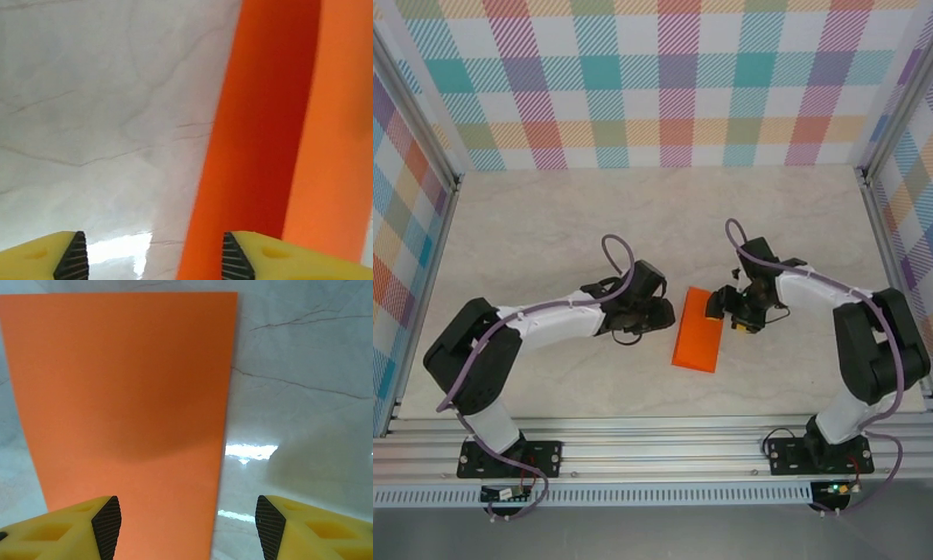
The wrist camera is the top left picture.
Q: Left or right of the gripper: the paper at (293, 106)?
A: right
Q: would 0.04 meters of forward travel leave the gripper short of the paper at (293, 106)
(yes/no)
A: yes
